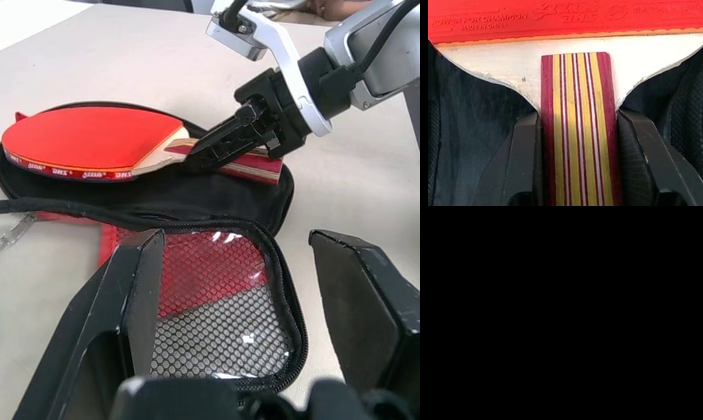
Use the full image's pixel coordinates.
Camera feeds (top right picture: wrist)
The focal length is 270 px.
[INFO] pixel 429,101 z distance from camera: 13cm
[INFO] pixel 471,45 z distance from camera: 10cm
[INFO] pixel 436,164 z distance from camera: 12cm
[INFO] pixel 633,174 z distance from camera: 7cm
